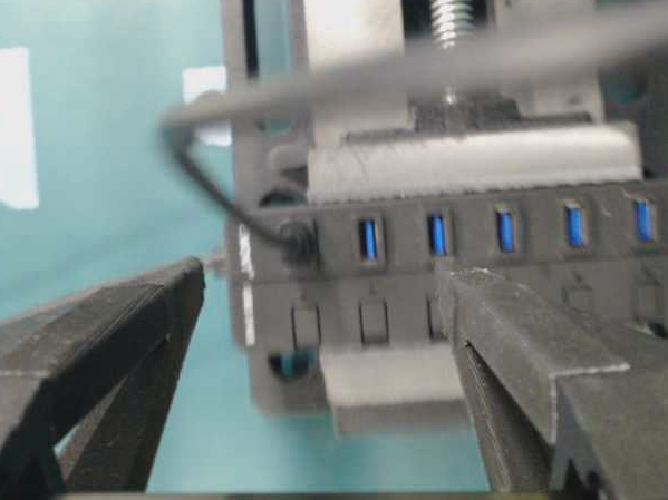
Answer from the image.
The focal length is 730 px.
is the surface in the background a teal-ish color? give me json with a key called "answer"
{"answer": "yes"}
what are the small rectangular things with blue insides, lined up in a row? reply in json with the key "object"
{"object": "usb ports"}
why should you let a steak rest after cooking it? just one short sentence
resting helps the meat hold onto its juices when you cut it.
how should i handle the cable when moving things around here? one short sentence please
move it gently and avoid yanking or sharply bending it.
Tell me if the USB at 297,239 is nearer to the camera than 5in. Return a boolean.
False
